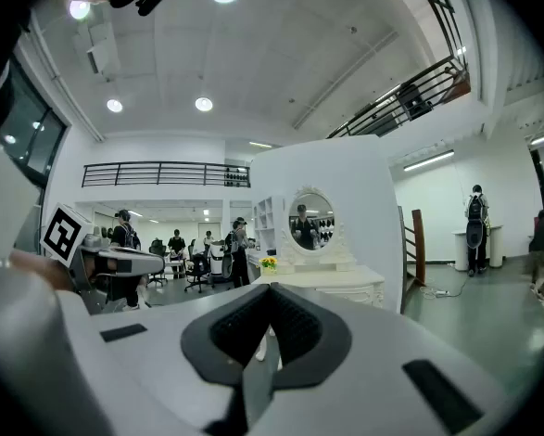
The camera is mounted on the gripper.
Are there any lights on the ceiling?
Yes, there are several lights on the ceiling.
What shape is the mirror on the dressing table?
Oval.
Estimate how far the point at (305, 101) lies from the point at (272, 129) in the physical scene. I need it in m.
1.73 m
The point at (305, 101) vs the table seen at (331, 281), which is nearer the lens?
the table seen at (331, 281)
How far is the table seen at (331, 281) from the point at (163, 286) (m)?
3.83 m
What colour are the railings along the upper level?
The railings along the upper level are black.
